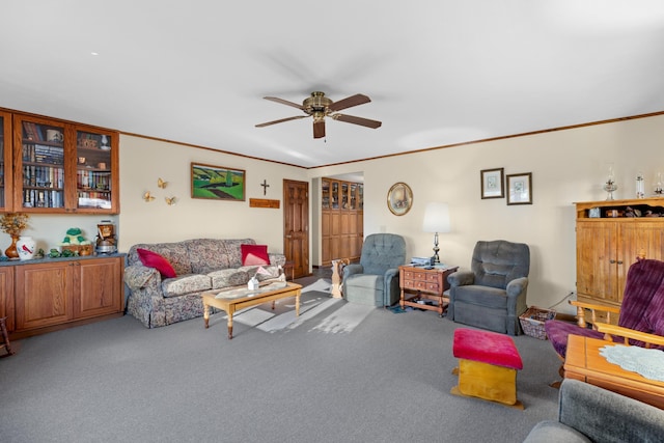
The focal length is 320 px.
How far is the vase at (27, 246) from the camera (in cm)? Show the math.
Edges: (25, 236), (25, 260)
Actual size ≈ 28.2 cm
Size in the image = 260 − 236 = 24 px
Depth = focal length × actual size ÷ size in the image = 320 × 28.2 ÷ 24 = 376.0 cm
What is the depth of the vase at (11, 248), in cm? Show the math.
Edges: (12, 234), (11, 259)
Actual size ≈ 28.0 cm
Size in the image = √((12 − 11)² + (259 − 234)²) = 25 px
Depth = focal length × actual size ÷ size in the image = 320 × 28.0 ÷ 25 = 358.4 cm
